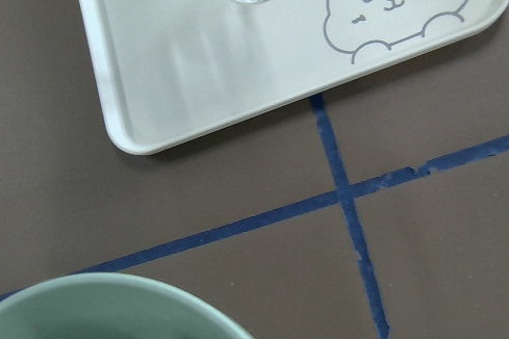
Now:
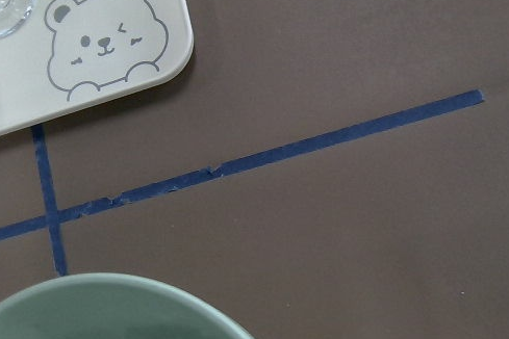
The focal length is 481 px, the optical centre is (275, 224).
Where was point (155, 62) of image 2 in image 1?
[458, 12]
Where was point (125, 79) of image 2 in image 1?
[422, 34]
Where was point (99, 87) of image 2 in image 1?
[389, 46]
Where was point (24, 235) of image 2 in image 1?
[313, 213]
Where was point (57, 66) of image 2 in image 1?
[335, 26]
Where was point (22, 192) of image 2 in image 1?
[306, 167]
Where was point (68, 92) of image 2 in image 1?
[351, 54]
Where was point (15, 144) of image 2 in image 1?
[291, 115]
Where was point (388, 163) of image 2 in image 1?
out of view
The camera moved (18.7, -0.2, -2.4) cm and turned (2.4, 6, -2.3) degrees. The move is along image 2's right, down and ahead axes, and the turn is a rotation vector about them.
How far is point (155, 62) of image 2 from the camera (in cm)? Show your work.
In image 1: (458, 12)
Lens distortion: small
Corrected for the turn = (458, 12) rotated by (-2.4, -6, 2.3) degrees = (407, 48)
Parallax in x = 407 - 155 = 252 px
Pixels from centre = 407 - 275 = 132 px
Depth = (focal length * move right - pixels from centre * move ahead) / parallax = (481 * 18.7 - 132 * (-2.4)) / 252 = (8994.7 - (-316.8)) / 252 = 9311.5 / 252 = 37.0 cm
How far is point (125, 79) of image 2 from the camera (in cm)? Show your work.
In image 1: (422, 34)
Lens distortion: small
Corrected for the turn = (422, 34) rotated by (-2.4, -6, 2.3) degrees = (373, 66)
Parallax in x = 373 - 125 = 248 px
Pixels from centre = 373 - 275 = 98 px
Depth = (focal length * move right - pixels from centre * move ahead) / parallax = (481 * 18.7 - 98 * (-2.4)) / 248 = (8994.7 - (-235.2)) / 248 = 9229.9 / 248 = 37.2 cm
